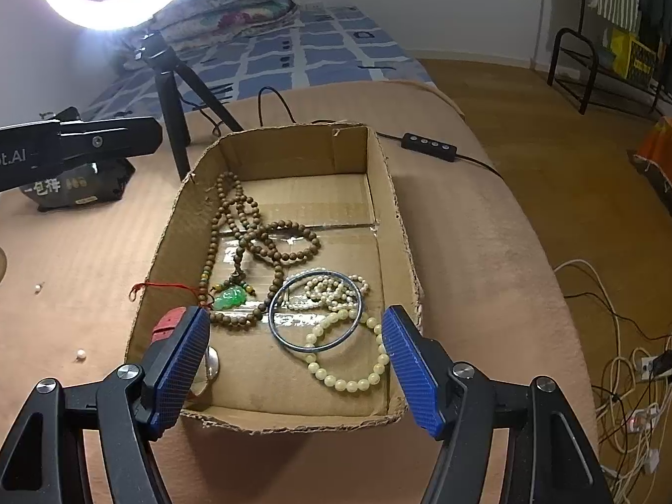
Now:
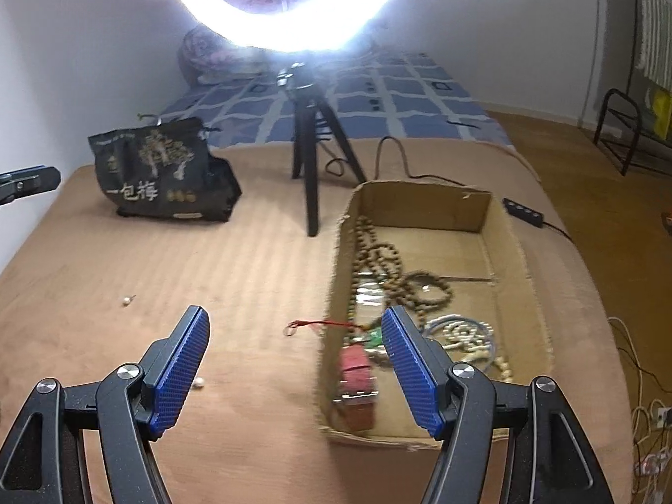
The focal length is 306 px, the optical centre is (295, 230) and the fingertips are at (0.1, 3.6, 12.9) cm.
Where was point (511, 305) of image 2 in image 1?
[388, 252]
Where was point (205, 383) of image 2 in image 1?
[86, 354]
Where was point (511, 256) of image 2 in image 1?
[384, 193]
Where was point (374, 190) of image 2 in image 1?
[234, 143]
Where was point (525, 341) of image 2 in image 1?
[401, 294]
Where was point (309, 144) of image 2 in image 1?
[171, 110]
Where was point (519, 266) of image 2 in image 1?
[390, 204]
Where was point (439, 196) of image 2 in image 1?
[308, 138]
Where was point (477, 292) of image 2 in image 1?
[355, 240]
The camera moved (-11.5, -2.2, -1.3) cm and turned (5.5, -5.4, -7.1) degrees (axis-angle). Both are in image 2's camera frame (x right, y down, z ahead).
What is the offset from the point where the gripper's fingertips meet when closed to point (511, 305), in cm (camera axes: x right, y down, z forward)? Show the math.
Match in image 1: (388, 252)
Lens distortion: too large to triangulate
Estimated depth ≈ 22.7 cm
Right of the camera ≈ 20.1 cm
Down from the camera ≈ 7.1 cm
From the fingertips = (right, down, depth) − fingertips = (20.1, 7.1, 22.7) − (0.1, 3.6, 12.9) = (20.0, 3.5, 9.8) cm
Is that point where the fingertips would close? no
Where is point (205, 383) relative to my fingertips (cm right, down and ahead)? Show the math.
Match in image 1: (86, 354)
Lens distortion: too large to triangulate
Estimated depth ≈ 24.8 cm
Right of the camera ≈ -8.2 cm
Down from the camera ≈ 14.1 cm
From the fingertips = (right, down, depth) − fingertips = (-8.2, 14.1, 24.8) − (0.1, 3.6, 12.9) = (-8.3, 10.5, 11.9) cm
Is that point where the fingertips would close? no
